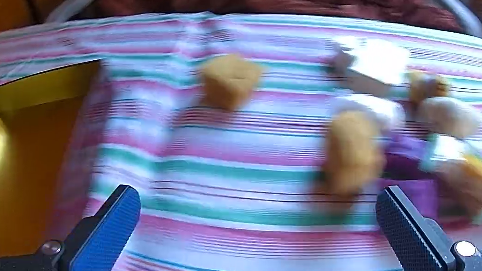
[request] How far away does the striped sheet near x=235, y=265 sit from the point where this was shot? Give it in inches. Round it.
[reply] The camera is separated from the striped sheet near x=235, y=265 by 8 in.
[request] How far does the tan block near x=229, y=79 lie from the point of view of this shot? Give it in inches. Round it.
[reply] From where the picture was taken, the tan block near x=229, y=79 is about 12 in away.
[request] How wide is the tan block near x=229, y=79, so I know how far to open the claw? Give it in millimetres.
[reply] A gripper closing on the tan block near x=229, y=79 needs an opening of about 64 mm.
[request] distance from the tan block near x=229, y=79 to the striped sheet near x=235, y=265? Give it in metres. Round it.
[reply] The segment joining the tan block near x=229, y=79 and the striped sheet near x=235, y=265 has a length of 0.19 m.
